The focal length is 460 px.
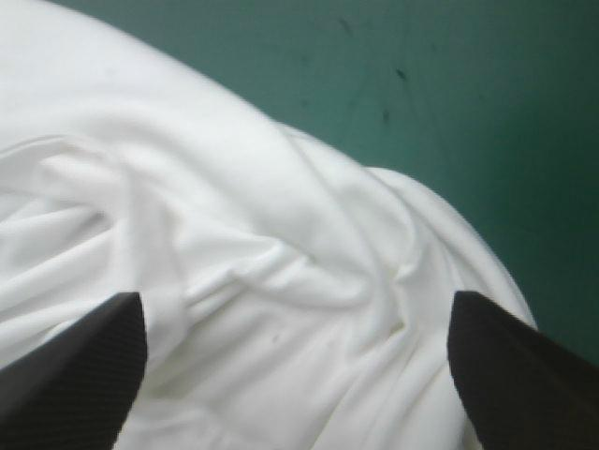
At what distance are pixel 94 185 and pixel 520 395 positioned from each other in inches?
7.13

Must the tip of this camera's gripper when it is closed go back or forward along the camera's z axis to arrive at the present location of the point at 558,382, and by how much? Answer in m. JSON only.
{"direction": "back", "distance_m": 0.043}

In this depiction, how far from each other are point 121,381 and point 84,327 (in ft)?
0.060

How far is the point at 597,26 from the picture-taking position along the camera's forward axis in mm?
216

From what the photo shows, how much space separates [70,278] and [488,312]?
0.171 meters

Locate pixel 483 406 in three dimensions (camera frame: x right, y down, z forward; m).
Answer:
(0.041, 0.044, 0.102)

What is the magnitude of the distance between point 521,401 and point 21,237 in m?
0.204

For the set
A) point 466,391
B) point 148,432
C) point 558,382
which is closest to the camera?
point 558,382

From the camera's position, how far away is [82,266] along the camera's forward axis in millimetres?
202

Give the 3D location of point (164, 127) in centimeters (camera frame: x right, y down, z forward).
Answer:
(-6.0, -3.4, 21.1)

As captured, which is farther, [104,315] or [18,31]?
[18,31]

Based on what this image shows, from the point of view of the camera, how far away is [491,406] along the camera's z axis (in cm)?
9.8

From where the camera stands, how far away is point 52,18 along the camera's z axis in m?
0.240

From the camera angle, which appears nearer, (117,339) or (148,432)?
(117,339)

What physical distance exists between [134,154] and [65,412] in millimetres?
147

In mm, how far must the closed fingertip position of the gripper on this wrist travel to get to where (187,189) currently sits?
107

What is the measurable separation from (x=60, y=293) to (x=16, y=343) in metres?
0.027

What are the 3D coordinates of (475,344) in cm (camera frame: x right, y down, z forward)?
(4.0, 3.2, 10.4)

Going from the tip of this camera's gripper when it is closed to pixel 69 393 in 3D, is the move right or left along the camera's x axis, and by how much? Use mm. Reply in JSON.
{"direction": "left", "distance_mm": 42}

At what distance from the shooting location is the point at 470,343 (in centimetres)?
10.7

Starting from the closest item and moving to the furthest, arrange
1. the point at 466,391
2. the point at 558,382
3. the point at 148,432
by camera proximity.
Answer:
1. the point at 558,382
2. the point at 466,391
3. the point at 148,432

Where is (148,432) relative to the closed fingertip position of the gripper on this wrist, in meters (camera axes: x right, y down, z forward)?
(-0.062, 0.063, 0.071)

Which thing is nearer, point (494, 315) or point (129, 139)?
point (494, 315)

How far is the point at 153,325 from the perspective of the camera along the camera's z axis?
0.610ft

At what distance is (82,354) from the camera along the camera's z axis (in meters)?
0.088

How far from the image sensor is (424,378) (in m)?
0.178

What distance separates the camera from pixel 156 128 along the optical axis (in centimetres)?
21.1
